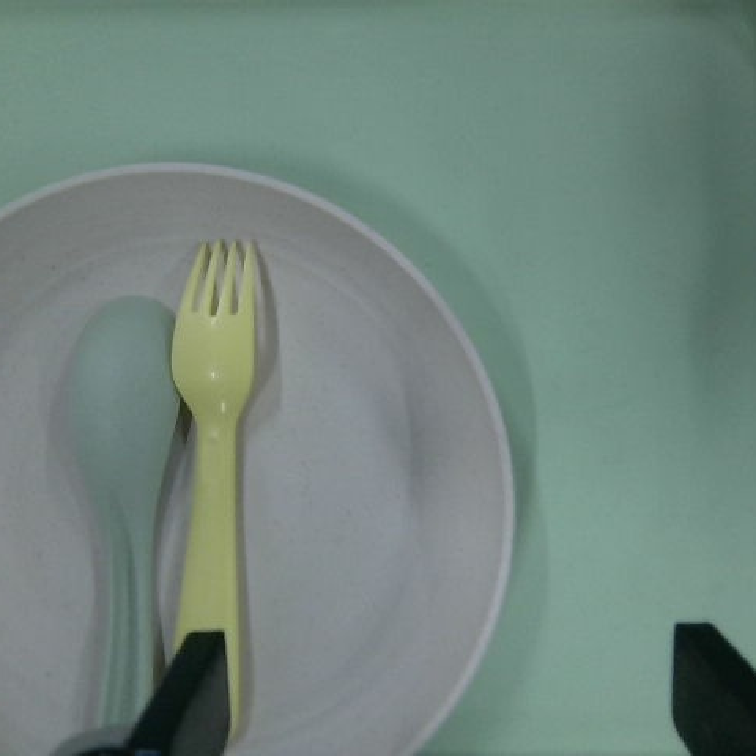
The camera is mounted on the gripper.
How far should the end effector advance along its axis to be level with the plate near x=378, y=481? Round it. Spell it out.

Eight centimetres

Are you pointing at the plate closely enough that the miss is under 4 centimetres? (Y/N)

Y

